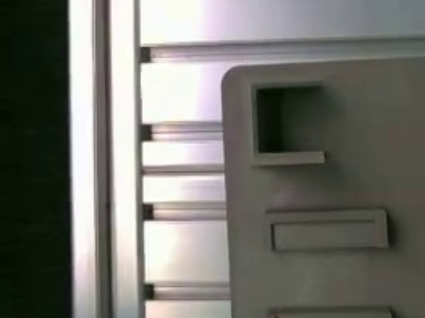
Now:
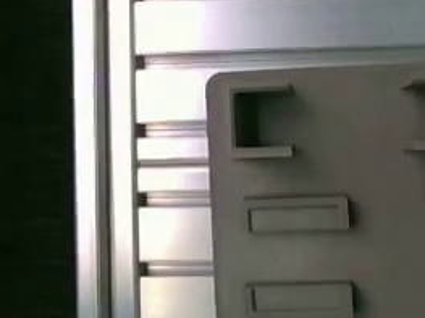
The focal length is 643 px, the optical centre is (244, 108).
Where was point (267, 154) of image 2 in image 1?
[294, 160]
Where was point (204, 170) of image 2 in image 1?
[219, 178]
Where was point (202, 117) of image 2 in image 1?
[218, 117]
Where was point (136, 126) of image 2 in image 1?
[141, 128]
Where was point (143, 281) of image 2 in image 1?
[148, 306]
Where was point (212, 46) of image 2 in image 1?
[227, 36]
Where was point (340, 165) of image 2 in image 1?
[376, 173]
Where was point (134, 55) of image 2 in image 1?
[139, 47]
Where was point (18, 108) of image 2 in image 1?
[15, 110]
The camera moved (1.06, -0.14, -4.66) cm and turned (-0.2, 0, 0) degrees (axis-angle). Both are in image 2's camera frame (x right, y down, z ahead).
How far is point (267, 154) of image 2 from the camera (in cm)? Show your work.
Same point in image 1: (294, 160)
Lens distortion: small
With the camera's turn undone = (294, 160) rotated by (0.2, 0, 0) degrees = (294, 158)
Parallax in x = 294 - 267 = 27 px
Pixels from centre = 294 - 244 = 50 px
Depth = (focal length × move right - pixels from centre × move ahead) / parallax = (643 × 1.06 - 50 × (-4.66)) / 27 = (681.58 - (-233)) / 27 = 914.58 / 27 = 33.9 cm
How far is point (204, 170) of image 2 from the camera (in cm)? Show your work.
Same point in image 1: (219, 178)
Lens distortion: small
With the camera's turn undone = (219, 178) rotated by (0.2, 0, 0) degrees = (219, 176)
Parallax in x = 219 - 204 = 15 px
Pixels from centre = 219 - 244 = -25 px
Depth = (focal length × move right - pixels from centre × move ahead) / parallax = (643 × 1.06 - (-25) × (-4.66)) / 15 = (681.58 - 116.5) / 15 = 565.08 / 15 = 37.7 cm
